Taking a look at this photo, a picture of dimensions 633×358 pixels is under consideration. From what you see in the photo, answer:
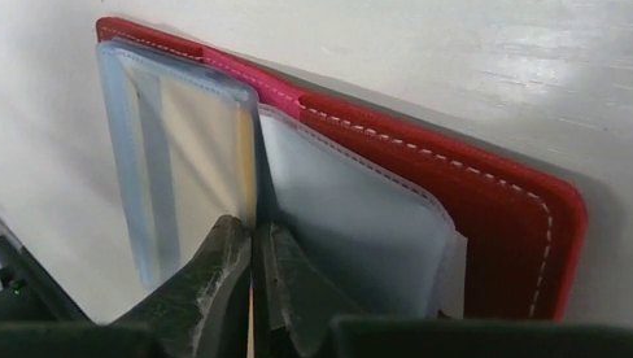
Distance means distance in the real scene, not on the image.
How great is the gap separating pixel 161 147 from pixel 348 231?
7.7cm

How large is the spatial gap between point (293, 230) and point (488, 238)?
4.8 cm

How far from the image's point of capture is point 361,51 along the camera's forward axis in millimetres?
113

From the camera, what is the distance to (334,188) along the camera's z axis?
0.118 metres

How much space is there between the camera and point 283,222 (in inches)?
5.31

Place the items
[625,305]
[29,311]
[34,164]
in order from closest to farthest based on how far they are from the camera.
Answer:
[625,305], [34,164], [29,311]

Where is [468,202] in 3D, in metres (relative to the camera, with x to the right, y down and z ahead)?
(0.026, 0.004, 0.100)

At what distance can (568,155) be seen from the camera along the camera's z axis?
0.091m

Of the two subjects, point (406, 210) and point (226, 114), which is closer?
point (406, 210)

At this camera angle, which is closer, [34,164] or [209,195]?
[209,195]

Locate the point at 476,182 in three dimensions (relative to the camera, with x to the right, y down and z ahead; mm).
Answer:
(27, 0, 97)

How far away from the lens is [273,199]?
135 millimetres

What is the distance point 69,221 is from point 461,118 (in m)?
0.266

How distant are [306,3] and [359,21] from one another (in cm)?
1.5

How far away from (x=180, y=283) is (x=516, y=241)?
5.6 centimetres

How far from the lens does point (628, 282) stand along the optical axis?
0.092 meters

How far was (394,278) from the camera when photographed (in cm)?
11.3

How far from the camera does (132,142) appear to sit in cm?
18.2

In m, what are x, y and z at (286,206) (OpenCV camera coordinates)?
(-0.007, 0.006, 0.132)

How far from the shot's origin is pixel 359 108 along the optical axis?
112mm

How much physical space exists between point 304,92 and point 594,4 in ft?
0.191

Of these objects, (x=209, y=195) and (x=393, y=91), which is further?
(x=209, y=195)

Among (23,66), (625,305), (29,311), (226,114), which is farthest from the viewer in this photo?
(29,311)
